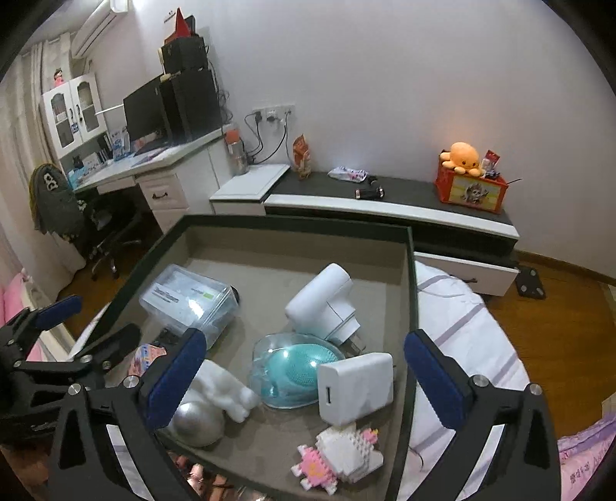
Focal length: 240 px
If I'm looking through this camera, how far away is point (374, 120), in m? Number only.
0.962
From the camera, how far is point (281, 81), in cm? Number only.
93.8
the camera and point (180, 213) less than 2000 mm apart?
Yes.
